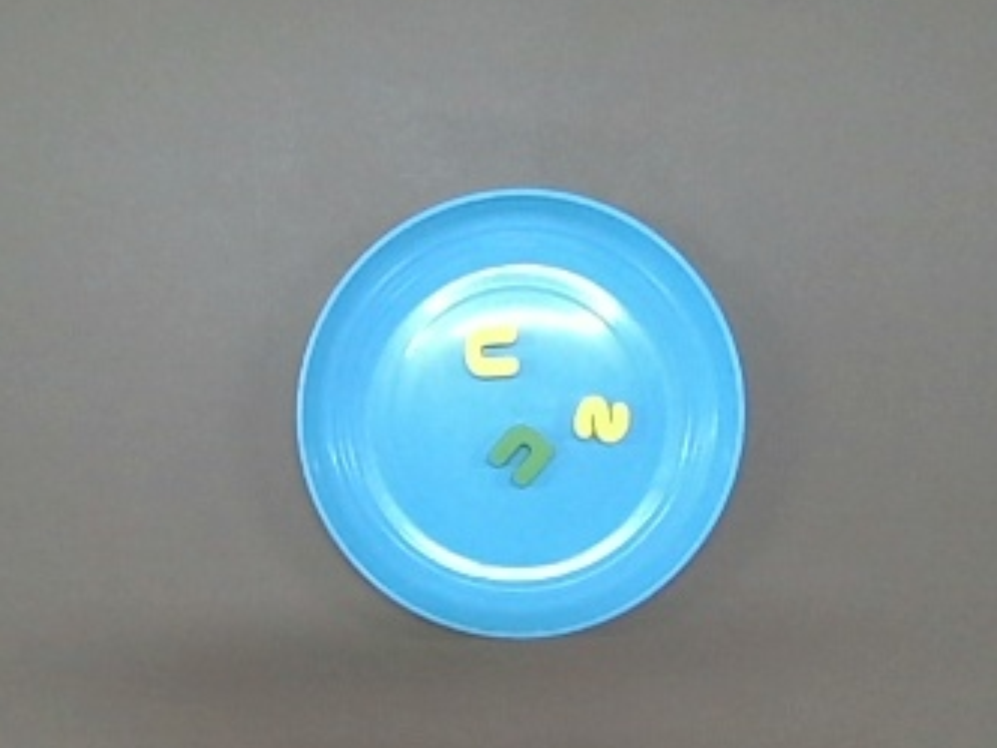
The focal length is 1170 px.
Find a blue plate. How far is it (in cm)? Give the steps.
Location: (521, 395)
Opposite edges: (298, 413), (743, 413)
Size in the image = 743 - 298 = 445 px
True size: about 19.6 cm
Distance from the camera = focal length * true size / size in the image = 1170 * 19.6 / 445 = 51.5 cm
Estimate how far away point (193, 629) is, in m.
0.552
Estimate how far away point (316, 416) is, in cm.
51.9
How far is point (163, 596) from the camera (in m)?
0.550
